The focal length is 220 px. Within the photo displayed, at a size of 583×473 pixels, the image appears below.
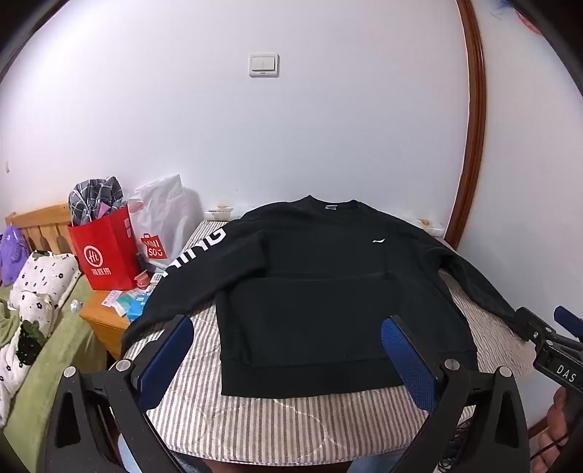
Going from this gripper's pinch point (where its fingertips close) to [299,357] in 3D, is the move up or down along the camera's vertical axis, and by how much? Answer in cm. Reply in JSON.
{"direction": "down", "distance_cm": 12.1}

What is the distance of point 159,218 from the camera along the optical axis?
612mm

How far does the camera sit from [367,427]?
0.211 meters

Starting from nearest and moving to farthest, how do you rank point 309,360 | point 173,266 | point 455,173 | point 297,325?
point 309,360, point 297,325, point 173,266, point 455,173

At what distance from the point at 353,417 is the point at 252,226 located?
529mm

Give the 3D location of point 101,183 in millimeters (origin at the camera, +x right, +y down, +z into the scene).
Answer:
(-630, -230, 539)

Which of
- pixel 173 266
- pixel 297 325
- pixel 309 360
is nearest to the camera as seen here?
pixel 309 360

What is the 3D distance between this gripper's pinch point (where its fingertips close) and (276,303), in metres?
0.265

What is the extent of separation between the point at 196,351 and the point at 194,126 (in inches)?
25.51

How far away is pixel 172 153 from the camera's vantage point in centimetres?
63.5

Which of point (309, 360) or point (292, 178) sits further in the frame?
point (292, 178)

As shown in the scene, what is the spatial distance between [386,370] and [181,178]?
785 millimetres

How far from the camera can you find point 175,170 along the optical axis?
667 millimetres

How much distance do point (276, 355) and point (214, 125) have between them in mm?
659

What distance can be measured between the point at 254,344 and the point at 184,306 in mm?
155

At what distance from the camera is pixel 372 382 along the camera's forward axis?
0.269 metres

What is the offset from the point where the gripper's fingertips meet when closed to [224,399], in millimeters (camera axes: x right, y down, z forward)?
(-85, 168, 117)

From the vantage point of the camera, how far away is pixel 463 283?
47.1cm

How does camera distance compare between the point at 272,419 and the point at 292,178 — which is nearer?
the point at 272,419

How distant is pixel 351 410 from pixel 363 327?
0.152 metres

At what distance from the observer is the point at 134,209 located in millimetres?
570

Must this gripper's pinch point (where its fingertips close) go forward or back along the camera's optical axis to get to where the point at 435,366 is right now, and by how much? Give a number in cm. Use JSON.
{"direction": "back", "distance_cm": 7.1}

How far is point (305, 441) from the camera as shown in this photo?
20.1 cm

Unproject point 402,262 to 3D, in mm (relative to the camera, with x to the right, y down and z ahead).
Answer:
(313, 31, 547)

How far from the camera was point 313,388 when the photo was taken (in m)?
0.266

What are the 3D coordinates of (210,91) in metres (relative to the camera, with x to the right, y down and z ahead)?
(-0.238, -0.496, 0.536)

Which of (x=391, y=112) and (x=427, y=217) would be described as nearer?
(x=391, y=112)
